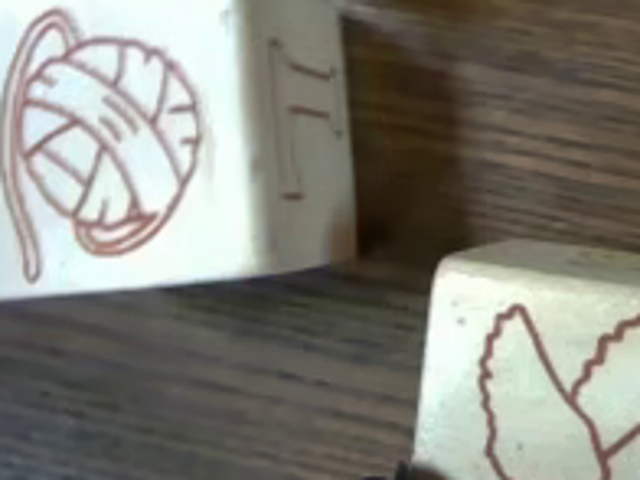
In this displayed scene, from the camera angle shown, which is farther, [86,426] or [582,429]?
[86,426]

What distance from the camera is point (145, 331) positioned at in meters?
0.138

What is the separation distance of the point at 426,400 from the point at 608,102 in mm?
45

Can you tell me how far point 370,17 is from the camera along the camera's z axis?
12.7 centimetres

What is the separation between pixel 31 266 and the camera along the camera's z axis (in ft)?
0.353

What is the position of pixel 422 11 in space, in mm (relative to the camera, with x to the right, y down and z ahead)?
(12, -27, 125)

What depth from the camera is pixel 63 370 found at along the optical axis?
14.2cm

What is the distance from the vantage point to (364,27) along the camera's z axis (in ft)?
0.418

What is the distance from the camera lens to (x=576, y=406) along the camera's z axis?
0.088 metres

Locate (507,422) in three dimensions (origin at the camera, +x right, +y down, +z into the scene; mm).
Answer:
(16, 16, 91)

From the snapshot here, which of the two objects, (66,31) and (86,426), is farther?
(86,426)

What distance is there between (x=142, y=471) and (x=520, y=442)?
0.062m

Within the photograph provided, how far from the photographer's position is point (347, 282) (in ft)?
0.424

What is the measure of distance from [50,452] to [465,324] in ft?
0.228

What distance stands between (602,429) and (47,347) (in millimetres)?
78

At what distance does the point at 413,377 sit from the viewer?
12.7 centimetres

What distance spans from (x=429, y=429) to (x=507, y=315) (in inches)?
0.48

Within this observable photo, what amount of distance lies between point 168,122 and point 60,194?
0.040ft

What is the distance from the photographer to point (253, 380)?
134 millimetres

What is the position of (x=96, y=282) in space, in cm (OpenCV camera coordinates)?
(-1.9, 0.4, 10.6)
